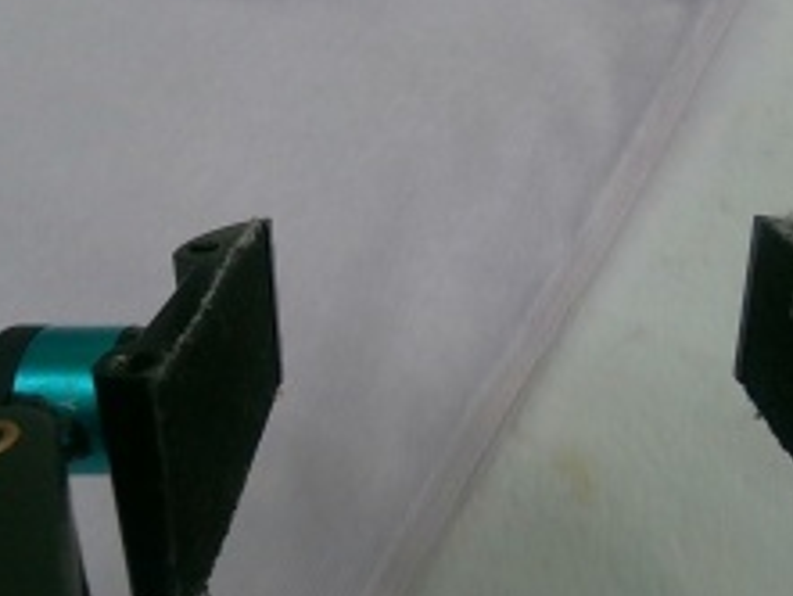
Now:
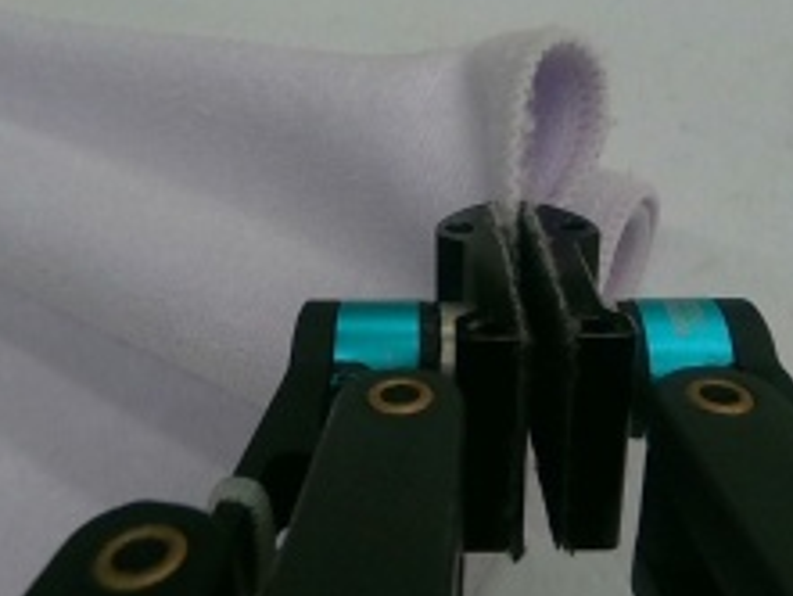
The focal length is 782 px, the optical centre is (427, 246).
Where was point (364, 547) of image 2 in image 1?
on the gripper
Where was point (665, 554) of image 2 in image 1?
on the gripper
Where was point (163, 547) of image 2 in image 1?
on the gripper
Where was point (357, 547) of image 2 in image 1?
on the gripper
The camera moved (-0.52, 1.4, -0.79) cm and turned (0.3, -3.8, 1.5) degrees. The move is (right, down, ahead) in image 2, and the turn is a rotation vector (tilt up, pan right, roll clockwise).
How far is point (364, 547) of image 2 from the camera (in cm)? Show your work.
Same point in image 1: it moves with the camera, so can't triangulate
Depth by eye ~ 5.3 cm
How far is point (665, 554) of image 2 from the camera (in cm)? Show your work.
Same point in image 1: it moves with the camera, so can't triangulate
Depth by eye ~ 7.1 cm
